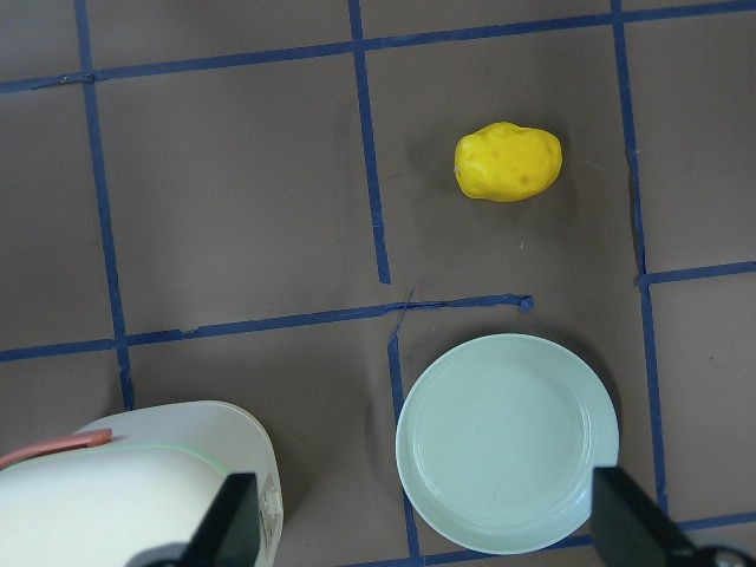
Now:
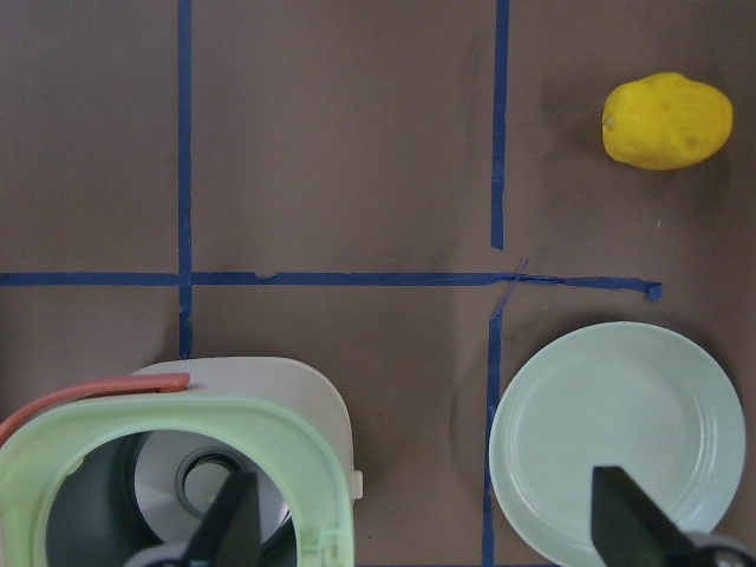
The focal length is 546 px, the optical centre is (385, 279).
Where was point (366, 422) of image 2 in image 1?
[292, 446]
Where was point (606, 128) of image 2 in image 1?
[457, 173]
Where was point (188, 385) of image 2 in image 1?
[111, 438]
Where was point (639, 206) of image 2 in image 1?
[502, 232]
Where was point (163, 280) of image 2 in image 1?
[102, 345]
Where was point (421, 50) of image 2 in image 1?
[298, 124]
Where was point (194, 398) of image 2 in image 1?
[114, 449]
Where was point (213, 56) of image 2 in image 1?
[122, 150]
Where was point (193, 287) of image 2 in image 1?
[128, 348]
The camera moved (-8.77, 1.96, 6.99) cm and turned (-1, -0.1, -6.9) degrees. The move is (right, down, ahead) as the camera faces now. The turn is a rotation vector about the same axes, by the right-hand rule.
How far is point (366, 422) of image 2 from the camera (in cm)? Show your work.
Match in image 1: (292, 446)
Lens distortion: small
With the camera's turn undone = (292, 446) rotated by (1, 0.1, 6.9) degrees = (275, 423)
Shift in x = 275 − 366 = -91 px
Pixels from centre = 275 − 385 = -110 px
Depth = (focal length × move right − pixels from centre × move ahead) / shift = (546 × (-8.77) − (-110) × 6.99) / (-91) = (-4788.42 − (-768.9)) / (-91) = -4019.52 / (-91) = 44.2 cm
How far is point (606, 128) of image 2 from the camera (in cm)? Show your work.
Match in image 1: (457, 173)
Lens distortion: small
With the camera's turn undone = (457, 173) rotated by (1, 0.1, 6.9) degrees = (471, 173)
Shift in x = 471 − 606 = -135 px
Pixels from centre = 471 − 385 = 86 px
Depth = (focal length × move right − pixels from centre × move ahead) / shift = (546 × (-8.77) − 86 × 6.99) / (-135) = (-4788.42 − 601.14) / (-135) = -5389.56 / (-135) = 39.9 cm
